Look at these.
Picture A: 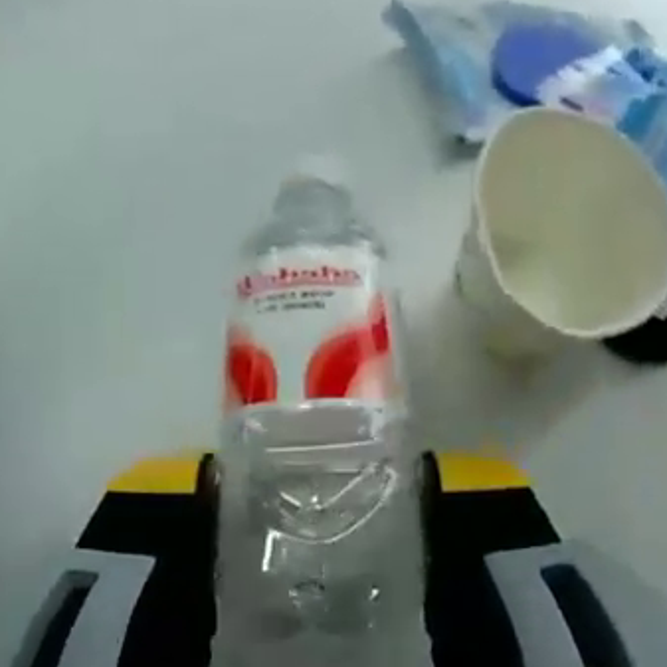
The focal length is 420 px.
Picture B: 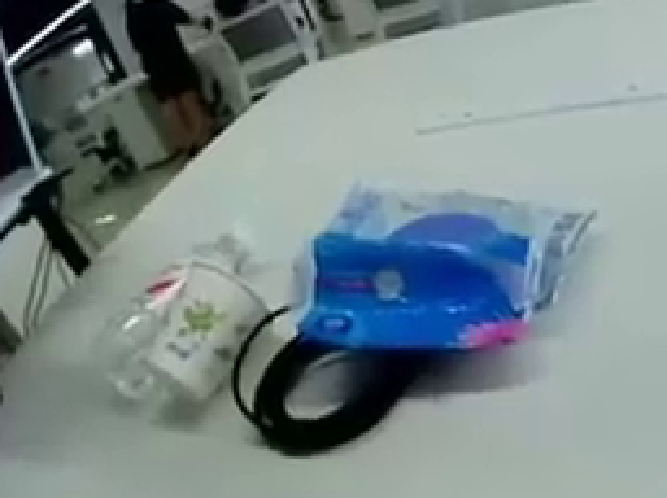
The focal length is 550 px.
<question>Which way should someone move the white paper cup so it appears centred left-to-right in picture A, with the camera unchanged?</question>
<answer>left</answer>
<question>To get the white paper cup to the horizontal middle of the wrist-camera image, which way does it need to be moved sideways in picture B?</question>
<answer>right</answer>
